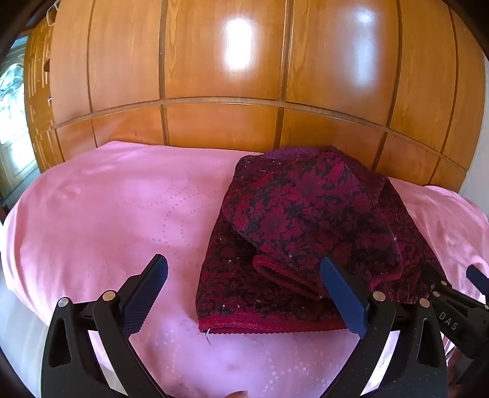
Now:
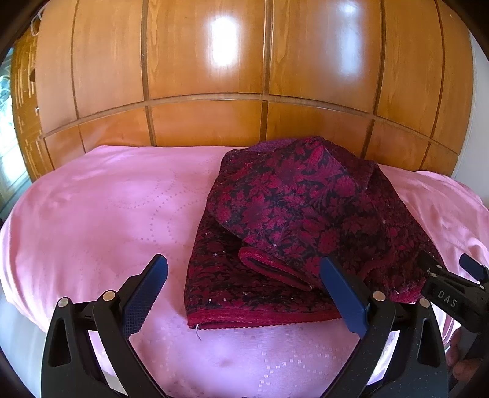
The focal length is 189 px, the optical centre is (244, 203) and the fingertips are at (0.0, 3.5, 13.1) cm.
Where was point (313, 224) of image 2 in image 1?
[328, 237]
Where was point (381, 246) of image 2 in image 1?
[391, 261]
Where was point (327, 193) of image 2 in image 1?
[344, 208]
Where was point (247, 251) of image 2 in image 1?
[261, 259]
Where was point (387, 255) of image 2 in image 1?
[395, 271]
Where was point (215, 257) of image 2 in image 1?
[229, 263]
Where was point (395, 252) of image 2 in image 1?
[402, 267]
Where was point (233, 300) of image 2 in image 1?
[246, 307]
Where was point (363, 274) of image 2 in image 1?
[371, 287]
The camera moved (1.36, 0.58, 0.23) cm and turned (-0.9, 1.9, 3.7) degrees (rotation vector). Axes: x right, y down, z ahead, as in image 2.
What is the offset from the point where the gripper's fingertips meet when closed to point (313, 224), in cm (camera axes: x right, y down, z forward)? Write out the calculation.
Match in image 1: (328, 237)
Lens distortion: small
Corrected for the turn = (328, 237) rotated by (0.9, -1.9, -3.7) degrees = (322, 228)
Disparity in x = 322 - 313 = 9 px, too small to triangulate
Depth ≈ 18.2 cm
Right of the camera ≈ 7.0 cm
Down from the camera ≈ 2.2 cm
From the fingertips = (right, down, depth) - fingertips = (7.0, 2.2, 18.2) - (0.0, 3.5, 13.1) = (7.0, -1.3, 5.1) cm
Is that point where the fingertips would close? no
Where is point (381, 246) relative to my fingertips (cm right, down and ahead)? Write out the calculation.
Match in image 1: (391, 261)
Lens distortion: too large to triangulate
Depth ≈ 14.8 cm
Right of the camera ≈ 13.7 cm
Down from the camera ≈ 4.3 cm
From the fingertips = (right, down, depth) - fingertips = (13.7, 4.3, 14.8) - (0.0, 3.5, 13.1) = (13.7, 0.8, 1.7) cm
Is that point where the fingertips would close? no
